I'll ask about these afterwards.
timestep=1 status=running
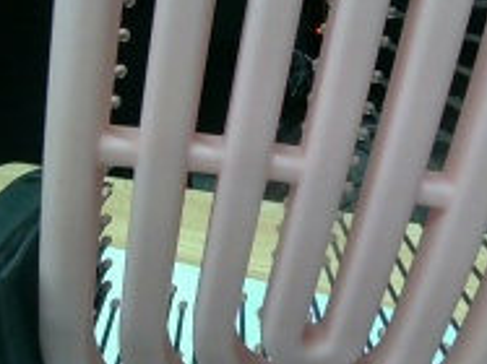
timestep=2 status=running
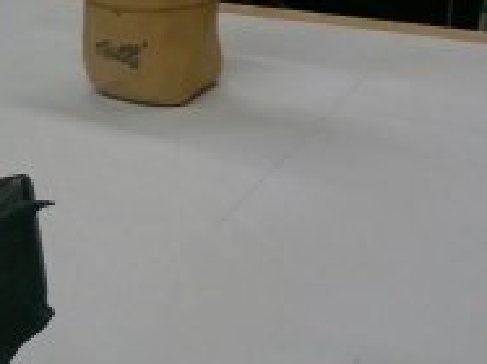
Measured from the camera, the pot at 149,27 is 0.31 m away.
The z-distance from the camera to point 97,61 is 0.34 m.
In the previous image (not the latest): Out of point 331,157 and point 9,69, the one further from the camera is point 9,69.
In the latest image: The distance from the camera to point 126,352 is 0.18 m.
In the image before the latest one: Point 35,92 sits 1.31 m from the camera.
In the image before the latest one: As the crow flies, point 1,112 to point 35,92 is 0.11 m.
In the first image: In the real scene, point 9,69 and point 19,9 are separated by 0.14 m, point to point.
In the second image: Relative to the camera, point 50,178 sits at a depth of 0.27 m.
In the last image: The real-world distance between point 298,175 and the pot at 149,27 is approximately 0.12 m.
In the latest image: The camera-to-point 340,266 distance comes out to 0.21 m.
